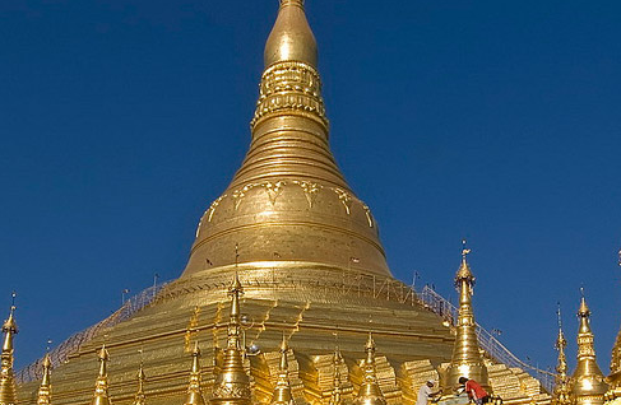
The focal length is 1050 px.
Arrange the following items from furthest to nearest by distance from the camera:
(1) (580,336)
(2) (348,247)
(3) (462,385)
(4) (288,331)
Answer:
1. (2) (348,247)
2. (4) (288,331)
3. (1) (580,336)
4. (3) (462,385)

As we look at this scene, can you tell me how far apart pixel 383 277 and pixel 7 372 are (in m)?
22.0

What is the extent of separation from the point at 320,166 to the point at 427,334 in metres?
13.1

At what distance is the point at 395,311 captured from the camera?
46409 millimetres

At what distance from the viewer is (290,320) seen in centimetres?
4305

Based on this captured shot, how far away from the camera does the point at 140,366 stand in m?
41.6

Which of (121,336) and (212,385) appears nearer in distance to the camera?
(212,385)

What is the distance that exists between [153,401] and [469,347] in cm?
1444

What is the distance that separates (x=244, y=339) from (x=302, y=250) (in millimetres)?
10667

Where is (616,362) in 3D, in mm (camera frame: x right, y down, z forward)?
(8128, 4254, 27736)

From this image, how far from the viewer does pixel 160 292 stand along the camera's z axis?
5185 cm

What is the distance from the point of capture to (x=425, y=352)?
43.0 meters

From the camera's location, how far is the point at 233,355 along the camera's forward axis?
103 feet

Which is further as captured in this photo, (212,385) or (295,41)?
(295,41)

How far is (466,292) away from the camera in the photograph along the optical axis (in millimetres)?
31355

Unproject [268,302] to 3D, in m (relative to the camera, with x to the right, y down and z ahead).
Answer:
(-1.78, 4.25, 44.53)

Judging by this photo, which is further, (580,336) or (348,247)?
(348,247)

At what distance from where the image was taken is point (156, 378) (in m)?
40.6

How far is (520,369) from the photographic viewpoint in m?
39.9

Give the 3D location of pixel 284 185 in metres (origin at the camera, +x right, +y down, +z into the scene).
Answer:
(-1.25, -0.82, 51.89)

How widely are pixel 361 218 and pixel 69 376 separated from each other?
16617mm

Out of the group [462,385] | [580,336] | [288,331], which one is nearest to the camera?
[462,385]

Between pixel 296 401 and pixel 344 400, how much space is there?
1.77m
